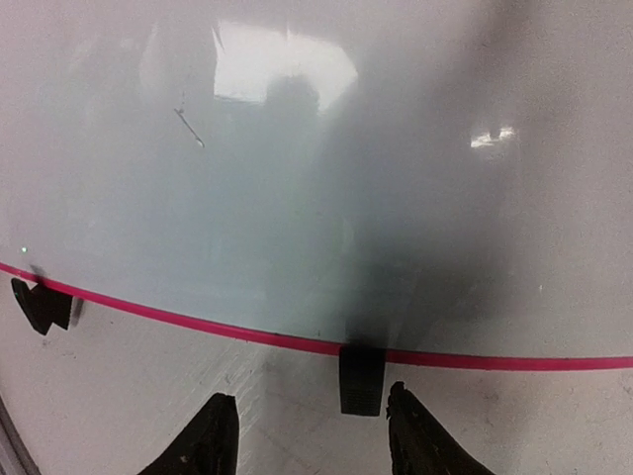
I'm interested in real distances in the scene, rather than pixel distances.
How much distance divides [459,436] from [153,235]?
0.459ft

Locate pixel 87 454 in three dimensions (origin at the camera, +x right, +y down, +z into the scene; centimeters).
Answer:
(-11.5, 11.3, 12.8)

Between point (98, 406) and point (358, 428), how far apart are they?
12.8cm

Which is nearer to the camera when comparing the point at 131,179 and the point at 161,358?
the point at 131,179

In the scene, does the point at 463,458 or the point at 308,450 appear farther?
the point at 308,450

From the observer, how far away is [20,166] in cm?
11.6

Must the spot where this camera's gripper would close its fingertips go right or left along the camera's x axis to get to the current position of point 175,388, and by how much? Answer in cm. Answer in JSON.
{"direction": "left", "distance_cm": 6.1}

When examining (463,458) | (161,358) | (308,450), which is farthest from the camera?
(161,358)

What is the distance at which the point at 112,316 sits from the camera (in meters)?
0.152

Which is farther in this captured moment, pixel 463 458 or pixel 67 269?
pixel 67 269

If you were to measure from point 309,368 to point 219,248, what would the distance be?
57mm

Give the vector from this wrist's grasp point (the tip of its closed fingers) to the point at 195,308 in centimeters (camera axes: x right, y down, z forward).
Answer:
(-4.8, -2.3, 3.7)

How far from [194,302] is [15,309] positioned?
161 mm

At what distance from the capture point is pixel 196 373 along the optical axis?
0.134 metres

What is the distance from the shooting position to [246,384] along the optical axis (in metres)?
0.128

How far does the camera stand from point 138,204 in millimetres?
119

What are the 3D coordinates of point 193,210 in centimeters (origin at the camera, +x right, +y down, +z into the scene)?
(-4.1, -1.0, 11.7)

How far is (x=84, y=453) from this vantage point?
0.420 ft

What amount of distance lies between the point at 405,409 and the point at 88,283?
14.1 centimetres

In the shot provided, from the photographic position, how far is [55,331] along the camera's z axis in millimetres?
157

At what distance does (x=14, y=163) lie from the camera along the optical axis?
4.53 inches

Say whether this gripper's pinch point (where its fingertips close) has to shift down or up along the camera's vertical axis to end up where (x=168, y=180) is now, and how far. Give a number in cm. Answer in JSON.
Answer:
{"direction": "up", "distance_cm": 7.2}

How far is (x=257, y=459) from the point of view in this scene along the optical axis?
11.6cm

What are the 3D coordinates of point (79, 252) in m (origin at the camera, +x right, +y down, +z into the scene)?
(-0.102, 0.006, 0.129)

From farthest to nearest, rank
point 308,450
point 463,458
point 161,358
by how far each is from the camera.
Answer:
point 161,358 > point 308,450 > point 463,458

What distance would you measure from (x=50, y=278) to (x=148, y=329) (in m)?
0.059

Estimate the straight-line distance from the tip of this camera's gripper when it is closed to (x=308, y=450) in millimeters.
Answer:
37
